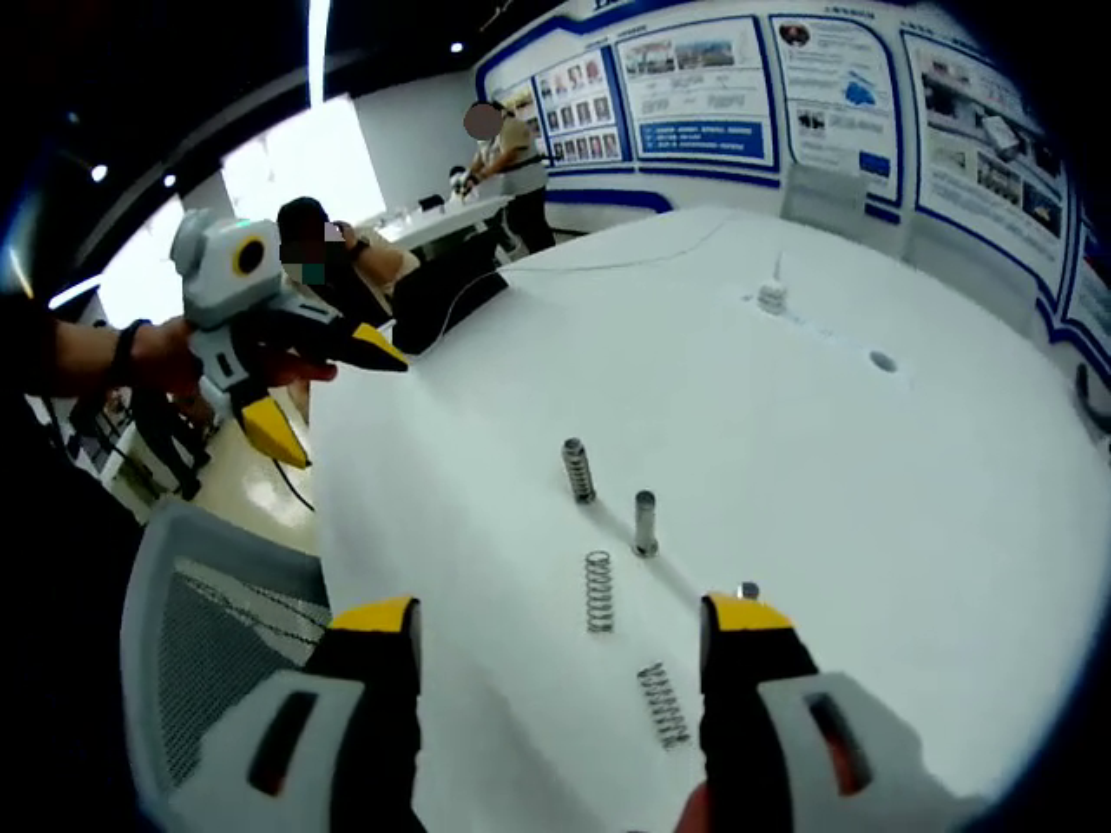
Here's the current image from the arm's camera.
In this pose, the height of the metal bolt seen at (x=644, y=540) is 2.3 inches.
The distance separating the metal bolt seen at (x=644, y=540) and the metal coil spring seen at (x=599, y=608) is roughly 2.0 inches.
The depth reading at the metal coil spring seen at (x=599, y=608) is 8.1 inches.
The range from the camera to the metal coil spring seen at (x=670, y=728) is 5.4 inches.
